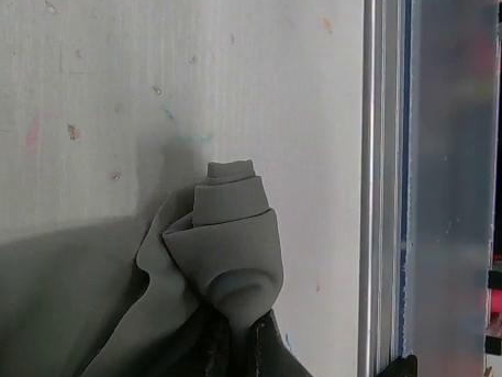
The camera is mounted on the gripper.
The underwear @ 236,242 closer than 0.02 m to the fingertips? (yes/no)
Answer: No.
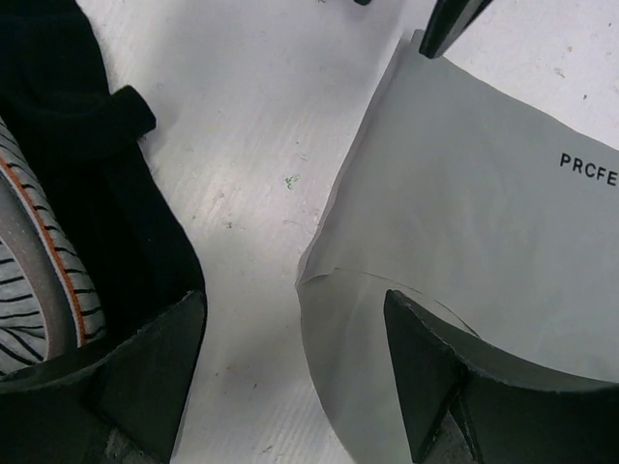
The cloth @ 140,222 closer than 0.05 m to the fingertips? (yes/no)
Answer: No.
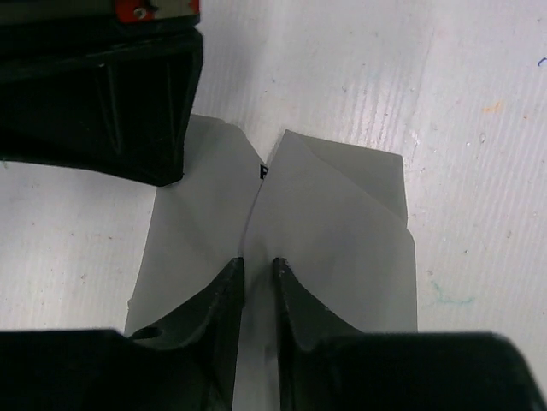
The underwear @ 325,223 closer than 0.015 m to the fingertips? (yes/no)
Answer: No.
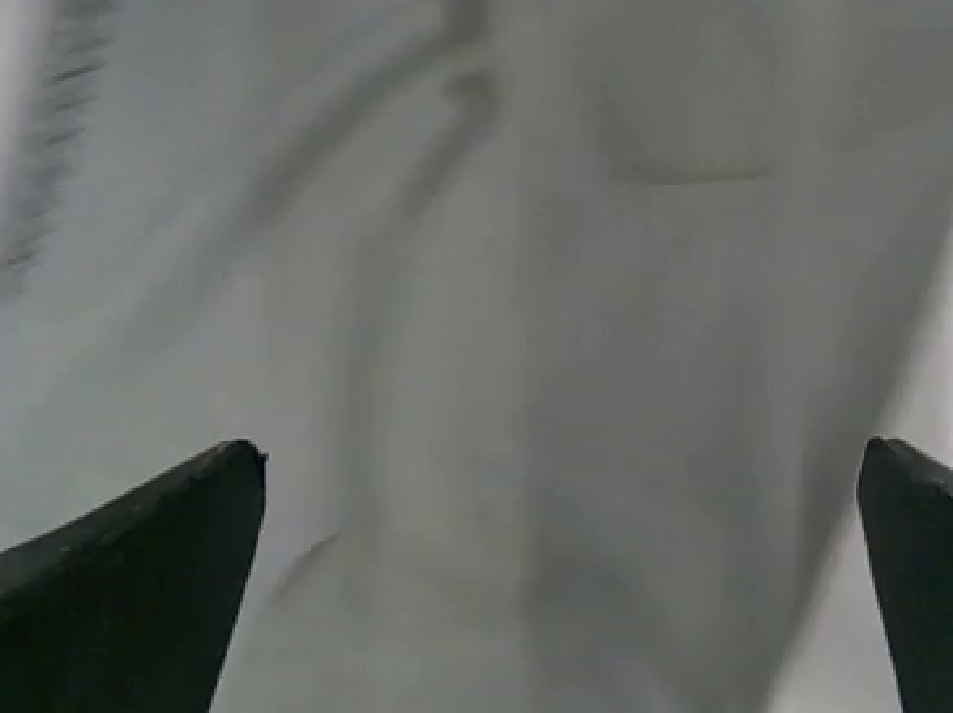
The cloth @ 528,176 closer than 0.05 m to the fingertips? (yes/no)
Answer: No.
